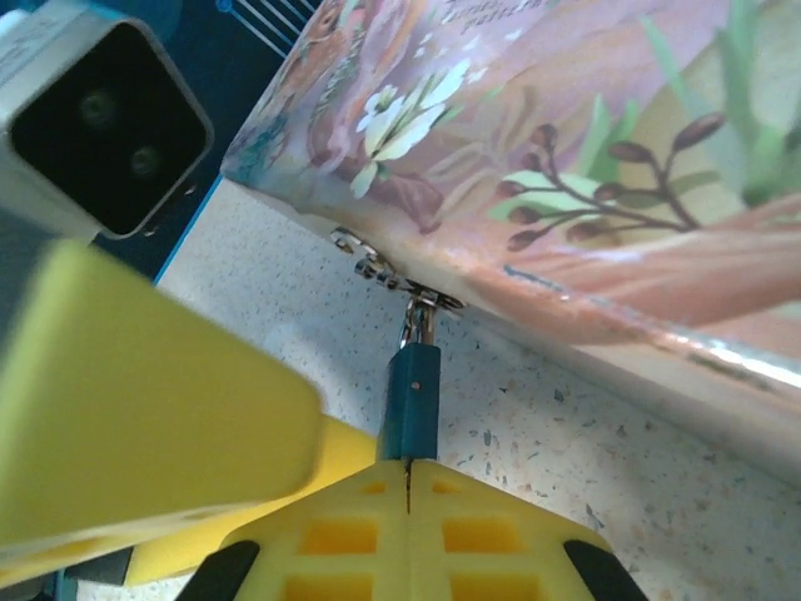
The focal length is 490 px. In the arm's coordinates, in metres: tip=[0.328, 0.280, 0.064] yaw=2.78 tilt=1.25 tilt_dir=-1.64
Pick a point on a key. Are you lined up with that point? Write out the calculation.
Key: at (408, 470)
Where the gripper would land if it went straight down: (409, 487)
Error right in the image ≈ 0.006 m
Error up in the image ≈ 0.000 m
Image right, in the arm's axes = (cos(yaw), sin(yaw)) = (cos(2.78), sin(2.78)) = (-0.935, 0.354)
Image up, in the arm's axes = (-sin(yaw), cos(yaw)) = (-0.354, -0.935)
Move = error right · image right + error up · image up = 0.006 · (-0.935, 0.354) + 0.000 · (-0.354, -0.935) = (-0.006, 0.002) m
Goal = tip + move = (0.328, 0.280) + (-0.006, 0.002) = (0.322, 0.282) m
Length of the move = √((-0.006)² + 0.002²) = 0.006 m
Lined up (within 0.02 m)? 0.006 < 0.02, so yes
